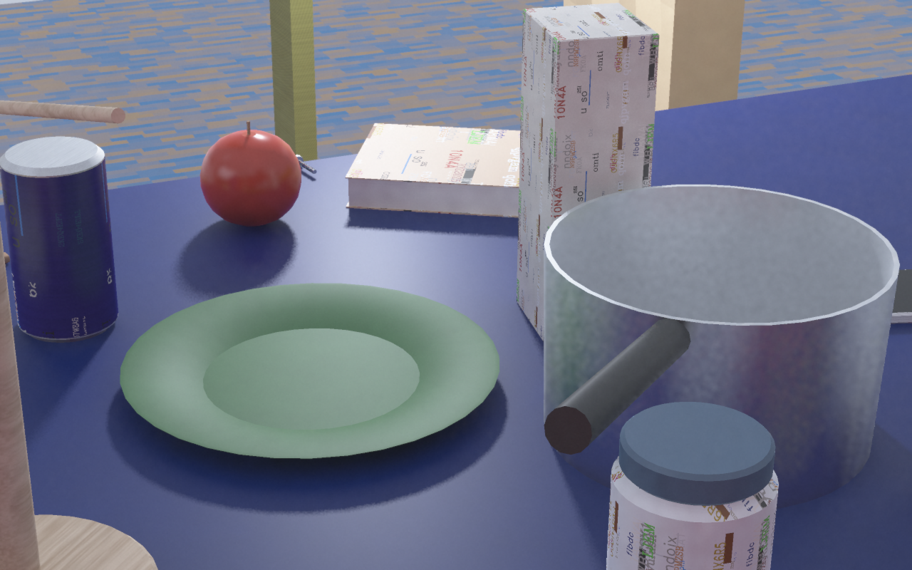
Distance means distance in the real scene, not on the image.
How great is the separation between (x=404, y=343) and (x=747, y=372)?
0.28m

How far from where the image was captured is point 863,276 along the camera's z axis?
1.00 metres

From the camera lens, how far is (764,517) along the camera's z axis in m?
0.70

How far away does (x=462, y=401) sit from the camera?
100.4 cm

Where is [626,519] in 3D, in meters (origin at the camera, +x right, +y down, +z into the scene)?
(0.072, 0.099, 0.710)

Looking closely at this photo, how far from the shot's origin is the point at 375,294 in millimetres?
1139

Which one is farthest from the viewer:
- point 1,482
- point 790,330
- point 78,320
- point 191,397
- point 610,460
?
point 78,320

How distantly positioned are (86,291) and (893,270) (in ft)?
1.66

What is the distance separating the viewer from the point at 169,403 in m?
1.00

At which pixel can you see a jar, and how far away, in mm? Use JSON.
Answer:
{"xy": [692, 491], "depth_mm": 688}

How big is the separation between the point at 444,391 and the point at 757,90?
373.1cm

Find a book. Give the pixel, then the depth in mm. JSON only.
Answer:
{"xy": [437, 170], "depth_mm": 1318}

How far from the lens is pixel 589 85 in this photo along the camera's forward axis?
102.6cm

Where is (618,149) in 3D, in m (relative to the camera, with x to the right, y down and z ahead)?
(0.101, -0.085, 1.049)

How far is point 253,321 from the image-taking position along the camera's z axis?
1.11 m

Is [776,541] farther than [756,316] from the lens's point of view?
No

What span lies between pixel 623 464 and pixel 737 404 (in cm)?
19.5

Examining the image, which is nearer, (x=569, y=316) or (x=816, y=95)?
(x=569, y=316)

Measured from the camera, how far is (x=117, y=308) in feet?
3.68
